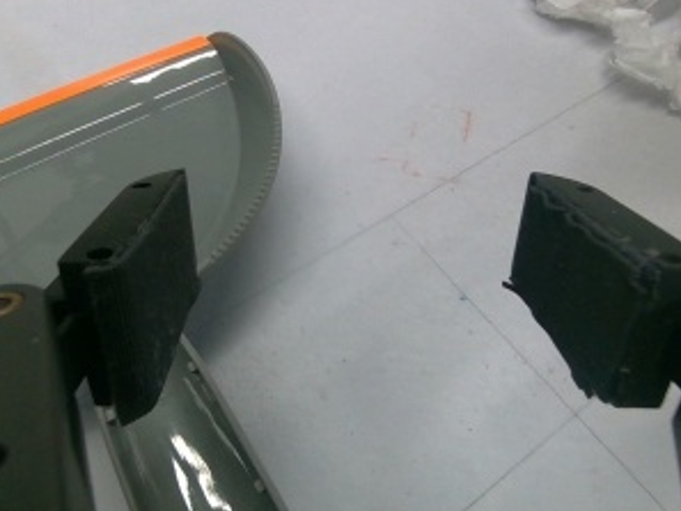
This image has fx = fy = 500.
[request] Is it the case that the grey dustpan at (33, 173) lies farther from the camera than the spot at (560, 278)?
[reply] yes
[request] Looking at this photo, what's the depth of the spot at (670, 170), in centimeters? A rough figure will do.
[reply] 21 cm
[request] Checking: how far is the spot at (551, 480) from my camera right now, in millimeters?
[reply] 145 mm
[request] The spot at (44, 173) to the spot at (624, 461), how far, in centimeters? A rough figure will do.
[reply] 23 cm
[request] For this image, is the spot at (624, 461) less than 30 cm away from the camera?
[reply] yes
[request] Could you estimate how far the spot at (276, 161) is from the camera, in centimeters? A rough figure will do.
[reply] 17 cm
